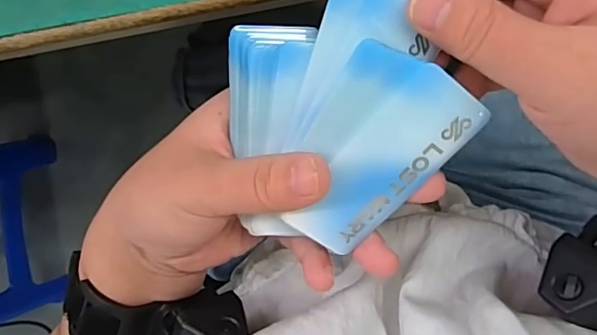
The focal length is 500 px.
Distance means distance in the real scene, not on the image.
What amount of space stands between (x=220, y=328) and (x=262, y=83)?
120mm

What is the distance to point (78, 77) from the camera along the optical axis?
102.2 centimetres

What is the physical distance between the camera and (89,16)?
0.218 meters

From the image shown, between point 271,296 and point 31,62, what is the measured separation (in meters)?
0.947

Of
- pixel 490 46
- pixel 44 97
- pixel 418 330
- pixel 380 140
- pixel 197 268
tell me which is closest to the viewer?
pixel 490 46

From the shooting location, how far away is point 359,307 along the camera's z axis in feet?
0.699

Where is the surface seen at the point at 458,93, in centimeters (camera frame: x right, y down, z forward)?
(5.6, -2.6, 17.6)

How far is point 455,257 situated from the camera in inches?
9.69

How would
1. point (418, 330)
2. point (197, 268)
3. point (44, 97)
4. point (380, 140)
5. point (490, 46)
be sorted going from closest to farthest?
point (490, 46), point (380, 140), point (418, 330), point (197, 268), point (44, 97)

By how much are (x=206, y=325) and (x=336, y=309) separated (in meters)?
0.063

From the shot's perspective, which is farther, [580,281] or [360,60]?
[580,281]

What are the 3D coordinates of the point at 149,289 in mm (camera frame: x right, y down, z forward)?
(-74, 60, 245)

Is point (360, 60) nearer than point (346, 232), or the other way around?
point (360, 60)

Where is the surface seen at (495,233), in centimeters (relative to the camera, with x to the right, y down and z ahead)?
(10.4, 3.5, 26.4)

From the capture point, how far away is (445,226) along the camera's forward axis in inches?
9.87

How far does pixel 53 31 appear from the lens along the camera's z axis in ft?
0.727

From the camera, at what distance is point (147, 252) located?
23.0 cm

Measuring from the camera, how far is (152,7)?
0.705 ft

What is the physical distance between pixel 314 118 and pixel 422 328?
3.81 inches

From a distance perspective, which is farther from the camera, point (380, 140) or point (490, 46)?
point (380, 140)

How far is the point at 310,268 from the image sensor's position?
0.209m

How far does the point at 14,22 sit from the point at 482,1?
7.80 inches

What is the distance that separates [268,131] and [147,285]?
0.107 metres
